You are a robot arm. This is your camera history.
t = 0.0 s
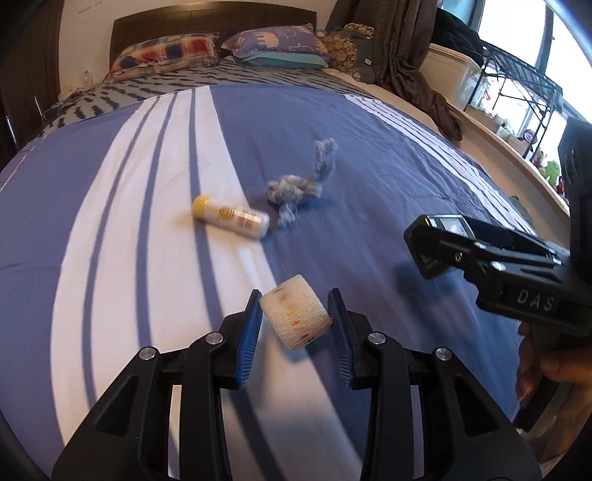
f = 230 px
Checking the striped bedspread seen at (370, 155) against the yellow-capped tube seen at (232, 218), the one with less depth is the yellow-capped tube.
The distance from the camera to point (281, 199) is 19.9 cm.
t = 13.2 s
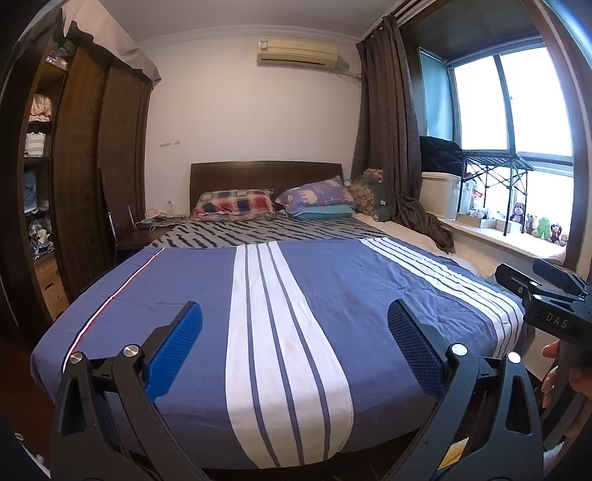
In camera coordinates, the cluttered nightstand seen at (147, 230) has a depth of 163.3 cm.
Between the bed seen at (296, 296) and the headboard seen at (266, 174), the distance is 166.5 cm.
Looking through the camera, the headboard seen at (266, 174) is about 207.4 cm away.
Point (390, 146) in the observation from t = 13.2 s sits 161.8 cm from the camera.
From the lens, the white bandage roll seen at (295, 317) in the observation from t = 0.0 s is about 9.8 cm away.
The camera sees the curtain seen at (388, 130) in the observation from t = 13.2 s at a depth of 159.8 cm.
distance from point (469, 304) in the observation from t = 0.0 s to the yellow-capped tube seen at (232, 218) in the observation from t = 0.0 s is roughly 22.8 cm
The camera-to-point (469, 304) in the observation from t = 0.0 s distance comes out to 16.3 cm.
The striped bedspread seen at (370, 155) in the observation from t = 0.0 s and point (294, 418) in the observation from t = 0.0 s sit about 35.5 cm from each other.
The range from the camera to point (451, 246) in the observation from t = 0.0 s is 10.2 cm.
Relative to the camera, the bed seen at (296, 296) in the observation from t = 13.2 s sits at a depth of 62.3 cm.
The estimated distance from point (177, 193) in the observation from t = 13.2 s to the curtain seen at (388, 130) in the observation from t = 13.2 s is 201.9 cm.
